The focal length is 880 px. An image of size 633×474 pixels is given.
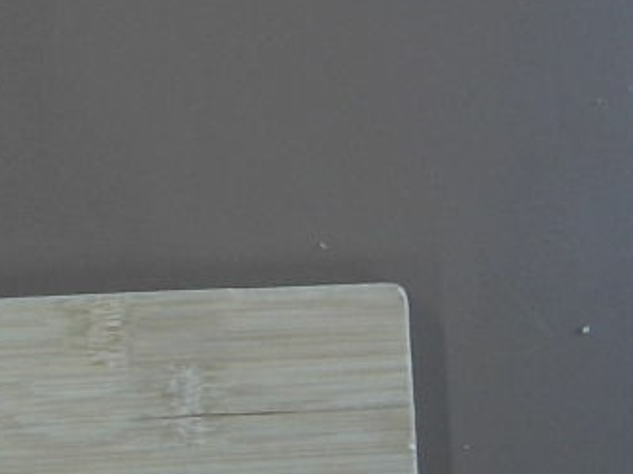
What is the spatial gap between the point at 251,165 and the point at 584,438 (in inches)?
5.07

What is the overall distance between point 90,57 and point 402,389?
0.438 feet

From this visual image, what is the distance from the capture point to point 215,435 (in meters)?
0.246

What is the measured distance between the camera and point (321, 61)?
266mm

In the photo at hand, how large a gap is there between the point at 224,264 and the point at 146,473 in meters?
0.062

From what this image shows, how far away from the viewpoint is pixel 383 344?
0.250 m

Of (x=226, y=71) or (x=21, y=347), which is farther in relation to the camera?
(x=226, y=71)

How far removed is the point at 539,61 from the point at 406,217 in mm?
63

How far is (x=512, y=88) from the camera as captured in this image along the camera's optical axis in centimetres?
26.9

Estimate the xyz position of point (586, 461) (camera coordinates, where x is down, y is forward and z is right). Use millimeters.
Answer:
(67, 268, 81)

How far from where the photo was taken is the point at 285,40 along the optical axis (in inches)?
10.43

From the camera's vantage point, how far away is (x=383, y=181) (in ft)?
0.872

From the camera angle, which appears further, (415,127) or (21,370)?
(415,127)

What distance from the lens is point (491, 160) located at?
0.268 m

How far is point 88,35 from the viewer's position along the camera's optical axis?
0.857 feet

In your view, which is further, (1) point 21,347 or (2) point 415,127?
(2) point 415,127

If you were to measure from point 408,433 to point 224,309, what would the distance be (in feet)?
0.203

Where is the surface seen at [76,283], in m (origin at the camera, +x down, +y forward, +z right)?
(0.014, 0.259, -0.070)

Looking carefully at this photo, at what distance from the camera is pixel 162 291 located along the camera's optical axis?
0.857 ft

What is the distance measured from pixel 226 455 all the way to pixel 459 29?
0.143 m

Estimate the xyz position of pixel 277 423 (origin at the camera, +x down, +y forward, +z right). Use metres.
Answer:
(0.052, 0.247, -0.011)
